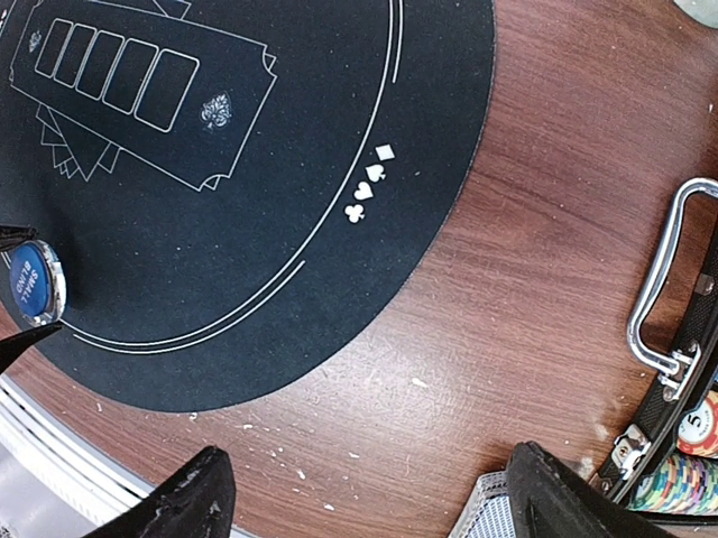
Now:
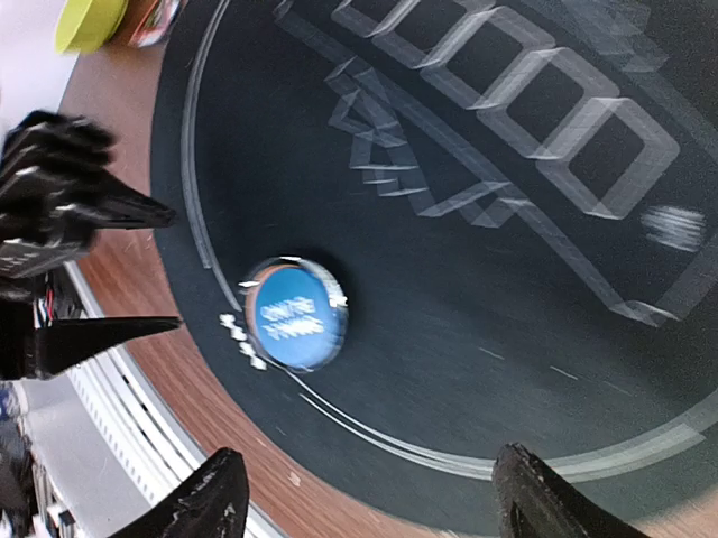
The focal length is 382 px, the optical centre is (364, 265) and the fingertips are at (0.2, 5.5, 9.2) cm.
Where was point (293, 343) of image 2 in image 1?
[33, 299]
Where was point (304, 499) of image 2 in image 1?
[110, 422]
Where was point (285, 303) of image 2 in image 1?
[22, 273]
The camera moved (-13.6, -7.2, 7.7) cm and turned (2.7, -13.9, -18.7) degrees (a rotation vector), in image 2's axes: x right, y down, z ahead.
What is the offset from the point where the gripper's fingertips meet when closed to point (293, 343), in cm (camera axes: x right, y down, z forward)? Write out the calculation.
Match in image 1: (33, 299)
Lens distortion: too large to triangulate
Estimated depth: about 18.0 cm
Right of the camera = (x - centre x) * depth / focal length = (293 - 364) * 18.0 / 382 = -3.3 cm
Down from the camera = (y - centre y) * depth / focal length = (343 - 265) * 18.0 / 382 = 3.7 cm
Offset = (right, down, depth) - fingertips = (-3.3, 3.7, 18.0) - (0.2, 5.5, 9.2) = (-3.5, -1.8, 8.8) cm
Is that point where the fingertips would close? no
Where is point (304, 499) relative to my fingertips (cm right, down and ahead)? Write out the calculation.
Match in image 1: (110, 422)
Lens distortion: too large to triangulate
Estimated depth: about 21.0 cm
Right of the camera: about -3.8 cm
Down from the camera: about 14.9 cm
Offset = (right, down, depth) - fingertips = (-3.8, 14.9, 21.0) - (0.2, 5.5, 9.2) = (-4.0, 9.4, 11.8) cm
Is that point where the fingertips would close? no
